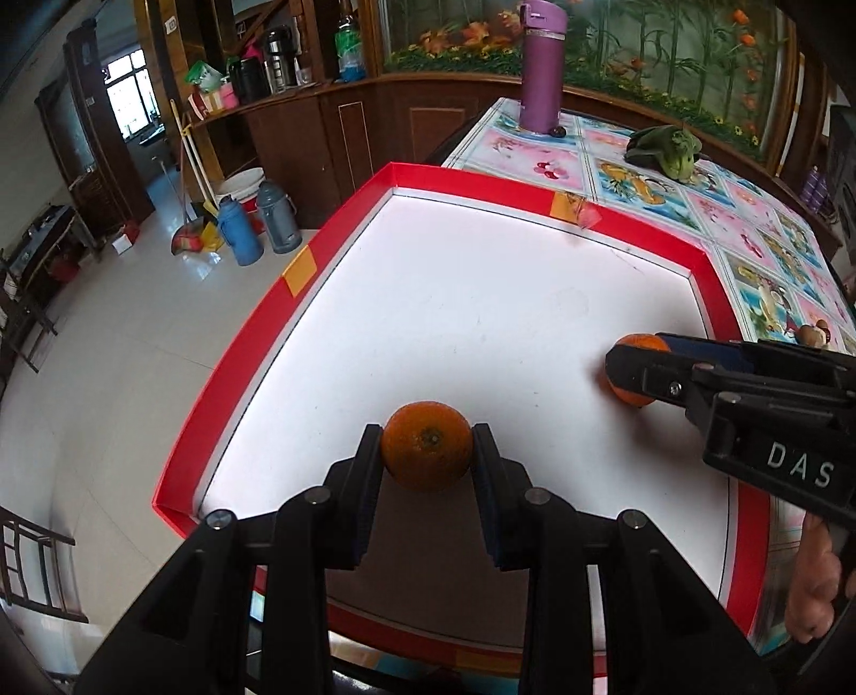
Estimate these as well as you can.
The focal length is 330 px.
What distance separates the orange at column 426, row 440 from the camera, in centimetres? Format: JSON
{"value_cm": 9.7}
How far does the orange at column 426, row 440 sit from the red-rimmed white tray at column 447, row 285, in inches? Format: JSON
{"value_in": 3.9}
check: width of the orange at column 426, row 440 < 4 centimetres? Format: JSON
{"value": true}
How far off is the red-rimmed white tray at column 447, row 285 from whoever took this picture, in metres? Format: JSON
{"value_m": 0.174}
